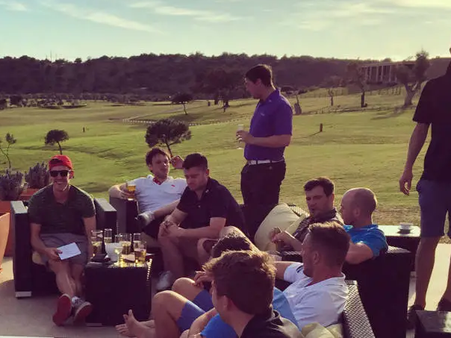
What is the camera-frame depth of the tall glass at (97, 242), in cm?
416.4
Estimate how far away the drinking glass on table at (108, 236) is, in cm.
410.2
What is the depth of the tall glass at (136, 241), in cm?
395.9
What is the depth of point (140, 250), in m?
3.96
